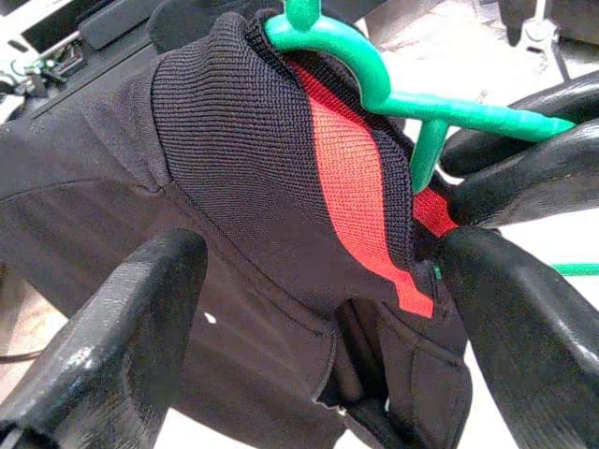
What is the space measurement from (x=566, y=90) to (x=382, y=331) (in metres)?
0.17

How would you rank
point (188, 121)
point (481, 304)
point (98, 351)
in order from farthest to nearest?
1. point (188, 121)
2. point (481, 304)
3. point (98, 351)

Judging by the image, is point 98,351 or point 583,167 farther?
point 583,167

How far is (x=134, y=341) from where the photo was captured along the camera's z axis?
0.06 meters

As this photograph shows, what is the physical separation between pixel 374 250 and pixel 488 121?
4.6 cm

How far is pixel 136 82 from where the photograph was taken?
0.358 ft

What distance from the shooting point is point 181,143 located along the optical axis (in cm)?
10.9

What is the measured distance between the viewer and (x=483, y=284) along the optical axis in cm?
8.1

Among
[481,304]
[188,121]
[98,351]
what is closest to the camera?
[98,351]

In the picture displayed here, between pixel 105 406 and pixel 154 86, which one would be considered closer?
pixel 105 406

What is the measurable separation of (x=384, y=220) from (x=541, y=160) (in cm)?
5.1

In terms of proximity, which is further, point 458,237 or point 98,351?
point 458,237

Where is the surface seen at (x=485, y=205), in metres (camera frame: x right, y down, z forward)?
(0.057, -0.006, 0.118)

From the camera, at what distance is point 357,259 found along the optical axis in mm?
121

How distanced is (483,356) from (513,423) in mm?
14

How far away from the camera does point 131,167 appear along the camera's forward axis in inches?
5.08

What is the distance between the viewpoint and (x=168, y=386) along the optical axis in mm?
73

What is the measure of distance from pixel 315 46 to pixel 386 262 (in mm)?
60

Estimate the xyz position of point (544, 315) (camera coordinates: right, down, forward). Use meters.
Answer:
(0.040, 0.015, 0.063)

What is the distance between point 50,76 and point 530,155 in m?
1.23

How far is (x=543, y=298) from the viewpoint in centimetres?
6.5

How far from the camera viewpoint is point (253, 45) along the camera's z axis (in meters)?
0.09

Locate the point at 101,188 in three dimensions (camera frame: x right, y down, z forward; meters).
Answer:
(-0.082, -0.014, 0.154)
